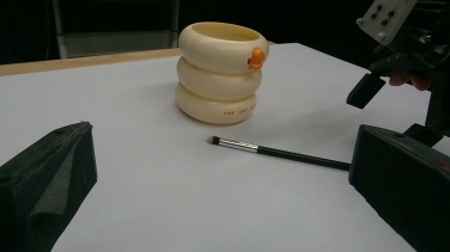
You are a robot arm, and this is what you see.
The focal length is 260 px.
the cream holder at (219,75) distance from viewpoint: 0.27 metres.
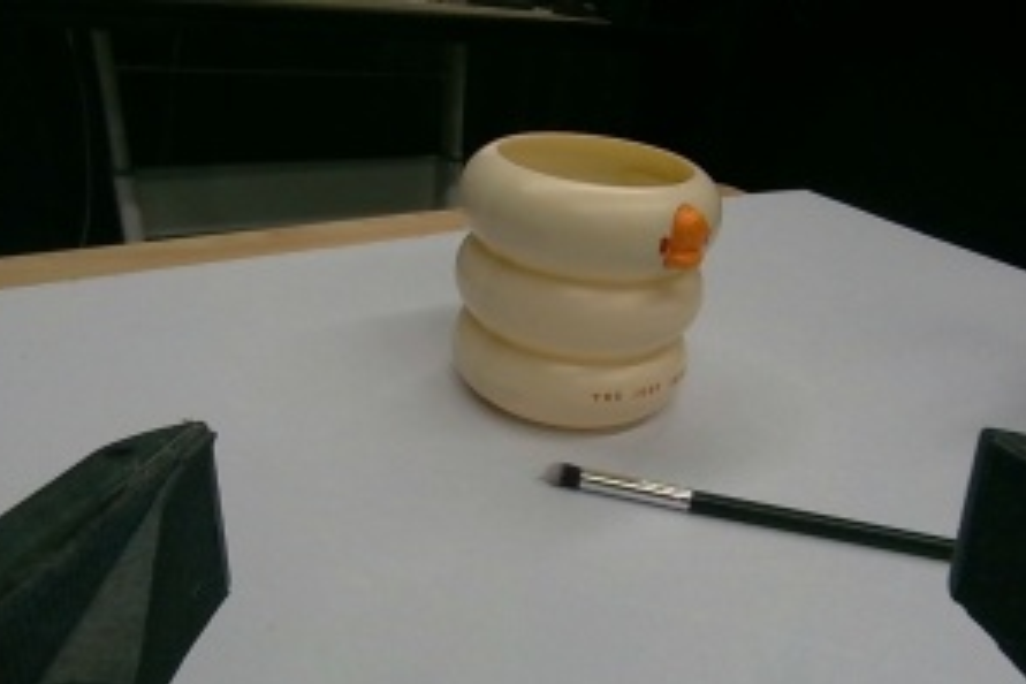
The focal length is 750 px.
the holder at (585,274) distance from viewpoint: 0.27 metres.
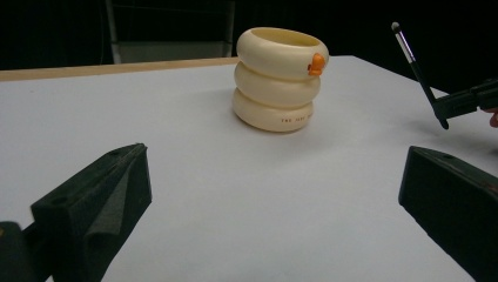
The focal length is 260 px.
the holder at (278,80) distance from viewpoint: 0.26 metres.
